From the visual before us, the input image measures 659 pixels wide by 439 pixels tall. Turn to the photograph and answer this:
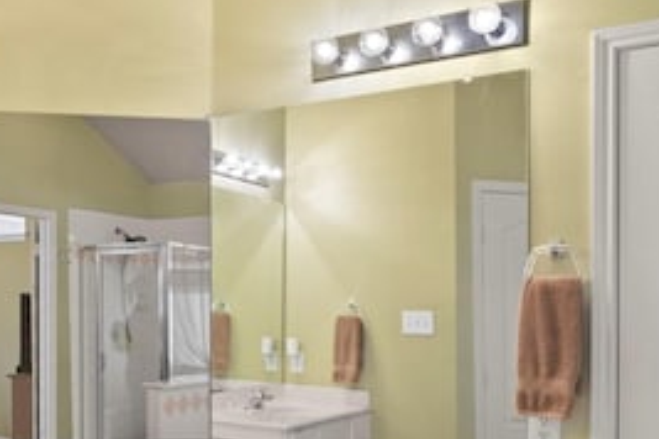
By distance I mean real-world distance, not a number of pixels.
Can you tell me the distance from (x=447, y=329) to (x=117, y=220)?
106 cm

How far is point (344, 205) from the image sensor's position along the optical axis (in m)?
2.48

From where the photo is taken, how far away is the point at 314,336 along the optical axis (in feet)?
8.16

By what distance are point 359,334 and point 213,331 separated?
0.47 metres

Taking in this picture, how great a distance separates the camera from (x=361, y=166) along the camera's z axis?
97.5 inches

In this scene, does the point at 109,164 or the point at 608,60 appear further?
the point at 109,164

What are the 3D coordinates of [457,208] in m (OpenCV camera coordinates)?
(0.33, -0.02, 2.34)

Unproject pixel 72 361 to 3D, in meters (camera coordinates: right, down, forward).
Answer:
(-0.79, 0.44, 2.56)

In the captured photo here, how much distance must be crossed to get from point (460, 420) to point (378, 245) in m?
0.52

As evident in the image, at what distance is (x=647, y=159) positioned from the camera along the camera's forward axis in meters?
2.14

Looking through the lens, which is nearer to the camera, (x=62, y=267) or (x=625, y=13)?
(x=625, y=13)

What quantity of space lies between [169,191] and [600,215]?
1255mm

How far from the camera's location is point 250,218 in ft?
8.59

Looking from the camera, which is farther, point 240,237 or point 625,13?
point 240,237

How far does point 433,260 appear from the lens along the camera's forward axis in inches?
92.6

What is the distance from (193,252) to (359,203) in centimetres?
55

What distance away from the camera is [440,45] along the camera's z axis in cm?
240

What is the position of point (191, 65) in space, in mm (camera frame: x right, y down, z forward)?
(-443, -482, 2752)

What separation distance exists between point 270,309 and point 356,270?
298mm

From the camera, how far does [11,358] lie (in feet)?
8.27

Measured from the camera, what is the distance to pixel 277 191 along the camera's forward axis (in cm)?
258
